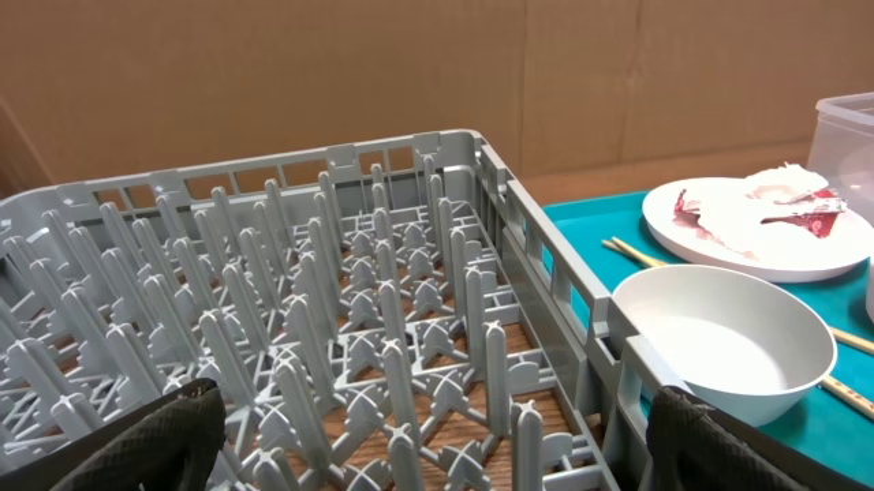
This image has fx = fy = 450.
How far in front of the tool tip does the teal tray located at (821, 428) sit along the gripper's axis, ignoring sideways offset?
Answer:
Looks like 11.1 centimeters.
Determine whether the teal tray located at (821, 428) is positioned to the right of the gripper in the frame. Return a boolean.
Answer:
True
